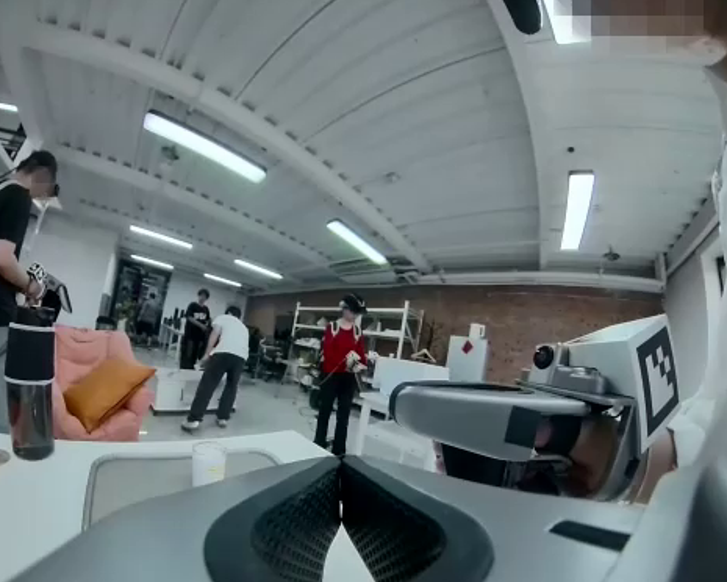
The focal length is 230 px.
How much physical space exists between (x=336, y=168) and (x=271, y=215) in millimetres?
1616

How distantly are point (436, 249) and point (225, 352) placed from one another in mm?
3472

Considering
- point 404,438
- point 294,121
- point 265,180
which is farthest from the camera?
point 265,180

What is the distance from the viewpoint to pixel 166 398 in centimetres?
187.5

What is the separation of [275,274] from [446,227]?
12.248ft

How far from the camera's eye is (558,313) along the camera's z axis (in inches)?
122.21

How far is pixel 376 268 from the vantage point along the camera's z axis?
4648 mm

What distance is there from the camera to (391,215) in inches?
130.41

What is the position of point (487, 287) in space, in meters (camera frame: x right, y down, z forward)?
(2.095, -0.115, 3.879)

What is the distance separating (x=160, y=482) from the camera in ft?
0.739

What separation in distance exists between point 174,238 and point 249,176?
2.992 metres

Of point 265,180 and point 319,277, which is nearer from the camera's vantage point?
point 265,180

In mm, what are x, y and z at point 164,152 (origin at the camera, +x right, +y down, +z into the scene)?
(-1814, -1420, 1719)

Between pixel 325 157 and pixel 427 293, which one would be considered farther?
pixel 427 293

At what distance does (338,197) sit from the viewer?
274.7 cm

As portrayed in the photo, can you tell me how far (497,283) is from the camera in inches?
145.18

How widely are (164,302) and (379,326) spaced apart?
512.0 cm

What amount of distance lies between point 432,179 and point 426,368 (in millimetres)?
2061

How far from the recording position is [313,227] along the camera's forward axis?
3.937 metres

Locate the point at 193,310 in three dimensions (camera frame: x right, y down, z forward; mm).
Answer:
(-2967, 247, 3549)

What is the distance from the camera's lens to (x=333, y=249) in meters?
4.698

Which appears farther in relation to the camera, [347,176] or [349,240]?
[349,240]

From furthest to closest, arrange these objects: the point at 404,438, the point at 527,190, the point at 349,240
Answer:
the point at 349,240
the point at 527,190
the point at 404,438
